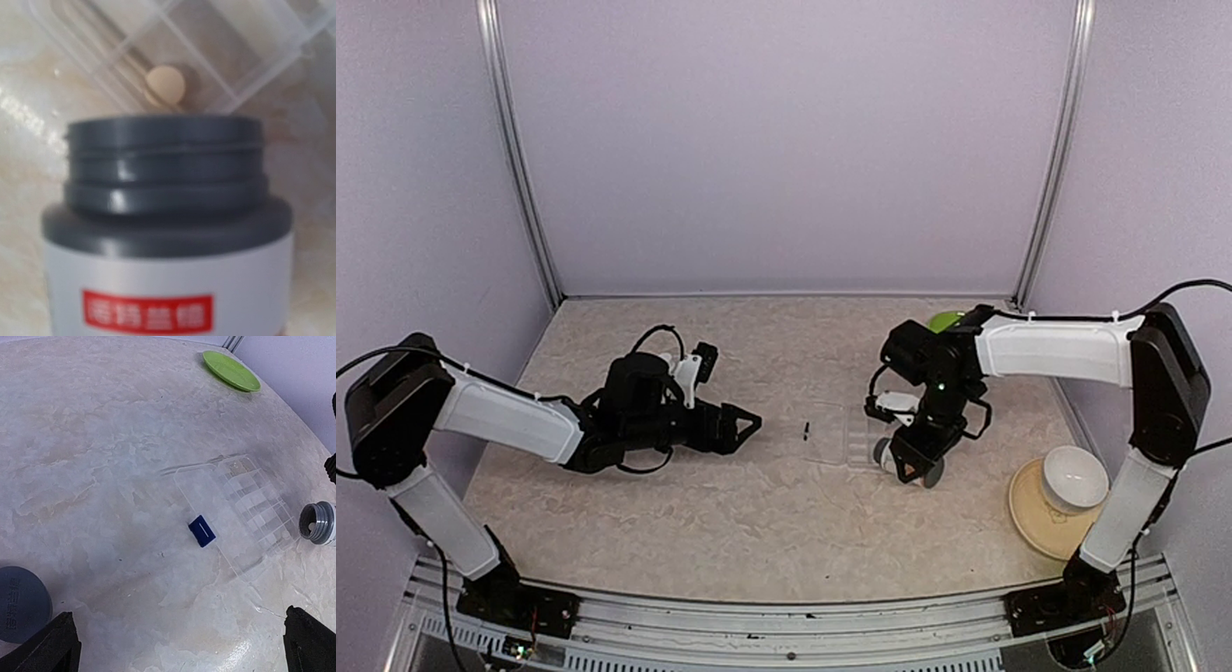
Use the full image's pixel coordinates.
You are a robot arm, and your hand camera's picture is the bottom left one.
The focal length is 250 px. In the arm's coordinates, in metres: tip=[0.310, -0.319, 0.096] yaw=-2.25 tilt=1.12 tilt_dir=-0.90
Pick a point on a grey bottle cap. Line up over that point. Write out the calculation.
Grey bottle cap: pixel (15, 594)
Going straight down, the gripper lands at: (130, 638)
Error right in the picture ≈ -0.083 m
Error up in the picture ≈ 0.014 m
Picture right, in the arm's axes = (cos(yaw), sin(yaw)) = (cos(-2.25), sin(-2.25)) = (-0.628, -0.778)
Picture up, in the arm's axes = (-sin(yaw), cos(yaw)) = (0.778, -0.628)
Move = error right × picture right + error up × picture up = -0.083 × (-0.628, -0.778) + 0.014 × (0.778, -0.628) = (0.063, 0.056) m
Goal = tip + move = (0.310, -0.319) + (0.063, 0.056) = (0.373, -0.263) m
Length of the move = √(0.063² + 0.056²) = 0.084 m
Lined up already (within 0.02 m)? 0.084 ≥ 0.02, so no
